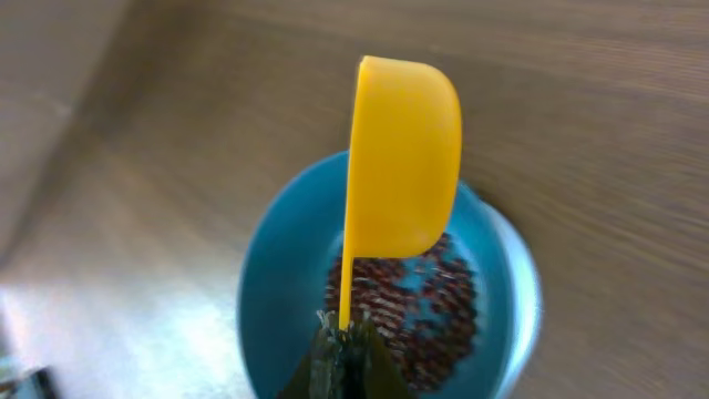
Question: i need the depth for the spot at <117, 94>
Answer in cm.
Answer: 65.1 cm

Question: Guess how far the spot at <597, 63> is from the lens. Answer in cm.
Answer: 25.2 cm

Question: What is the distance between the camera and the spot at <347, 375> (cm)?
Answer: 7.2 cm

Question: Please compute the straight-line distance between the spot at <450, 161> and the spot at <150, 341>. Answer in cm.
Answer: 45.6 cm

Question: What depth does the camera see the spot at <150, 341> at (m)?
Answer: 0.424 m

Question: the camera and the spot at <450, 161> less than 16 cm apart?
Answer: yep

